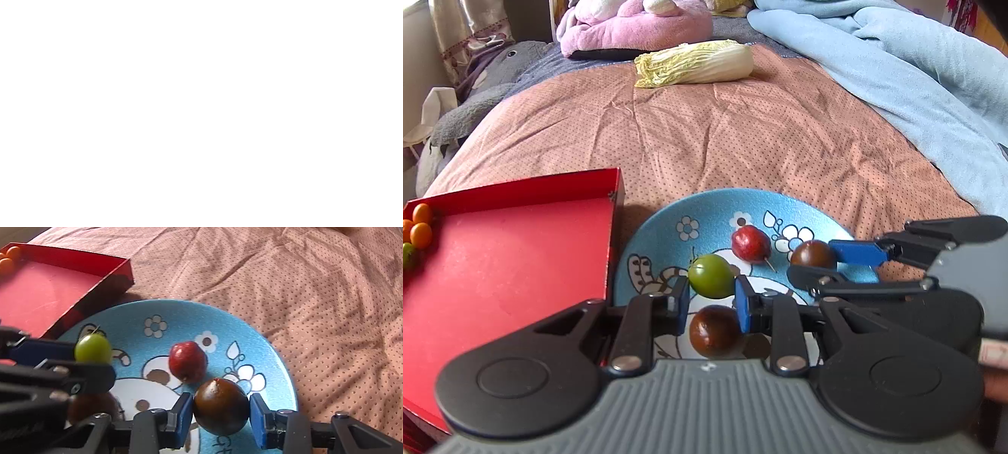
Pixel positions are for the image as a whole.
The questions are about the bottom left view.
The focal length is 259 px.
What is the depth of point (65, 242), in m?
0.366
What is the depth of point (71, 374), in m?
0.116
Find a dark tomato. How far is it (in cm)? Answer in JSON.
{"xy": [221, 407], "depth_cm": 13.5}
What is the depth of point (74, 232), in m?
0.388
